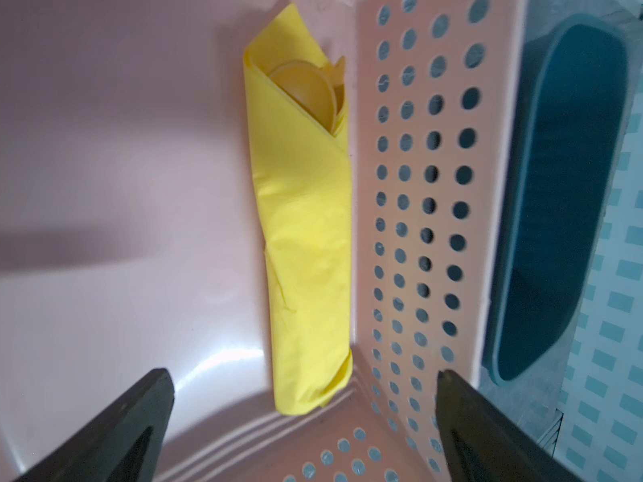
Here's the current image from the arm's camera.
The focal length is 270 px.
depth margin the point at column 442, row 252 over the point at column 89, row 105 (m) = 0.051
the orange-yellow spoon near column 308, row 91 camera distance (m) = 0.123
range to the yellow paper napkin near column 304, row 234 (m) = 0.140
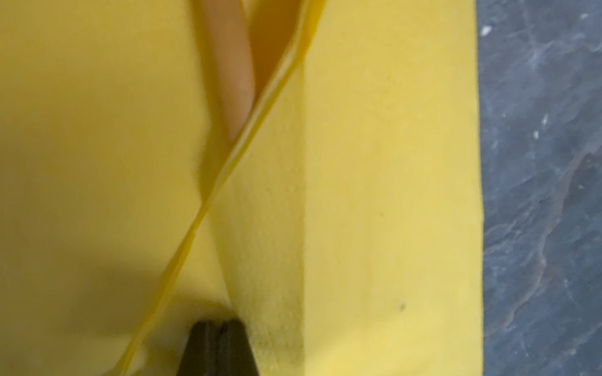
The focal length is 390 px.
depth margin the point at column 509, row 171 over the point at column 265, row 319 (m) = 0.027
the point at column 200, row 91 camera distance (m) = 0.072
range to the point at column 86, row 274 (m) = 0.076
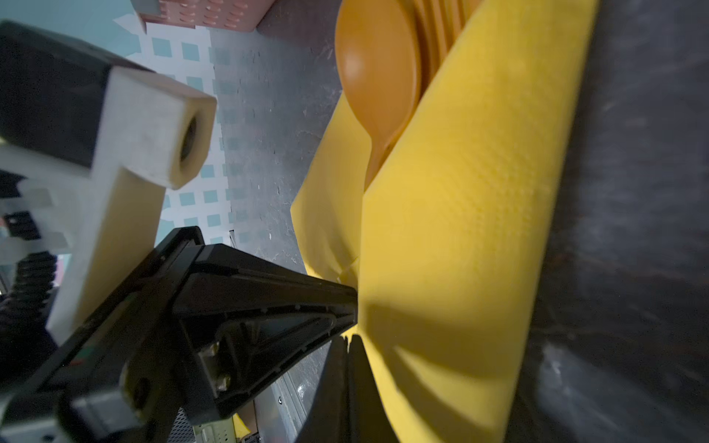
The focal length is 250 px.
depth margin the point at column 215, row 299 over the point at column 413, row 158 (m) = 0.028
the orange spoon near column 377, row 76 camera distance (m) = 0.080
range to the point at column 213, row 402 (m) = 0.109
